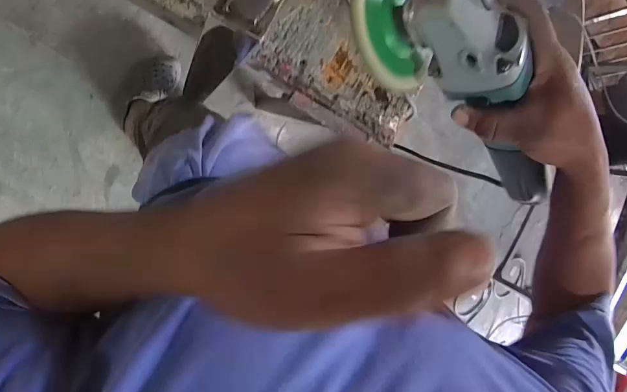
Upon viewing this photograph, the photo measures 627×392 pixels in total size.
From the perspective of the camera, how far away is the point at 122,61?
3.513 ft

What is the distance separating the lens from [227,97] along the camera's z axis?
1.238 meters

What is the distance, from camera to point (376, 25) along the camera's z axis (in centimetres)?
26.3

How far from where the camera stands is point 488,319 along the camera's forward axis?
6.866 feet

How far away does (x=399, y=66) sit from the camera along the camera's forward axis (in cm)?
28.7

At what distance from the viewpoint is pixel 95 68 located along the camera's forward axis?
3.454 ft

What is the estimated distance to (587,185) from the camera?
259 mm

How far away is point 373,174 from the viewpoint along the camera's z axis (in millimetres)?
141

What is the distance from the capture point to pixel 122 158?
1176mm

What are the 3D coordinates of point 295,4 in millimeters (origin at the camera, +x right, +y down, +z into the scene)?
(-20, -261, 506)
